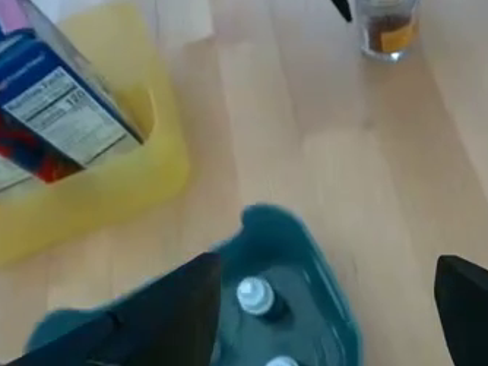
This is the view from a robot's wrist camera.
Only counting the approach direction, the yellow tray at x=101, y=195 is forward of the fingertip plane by 0.17 m.
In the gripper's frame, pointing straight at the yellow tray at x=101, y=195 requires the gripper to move down.
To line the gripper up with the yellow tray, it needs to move 0.12 m left.
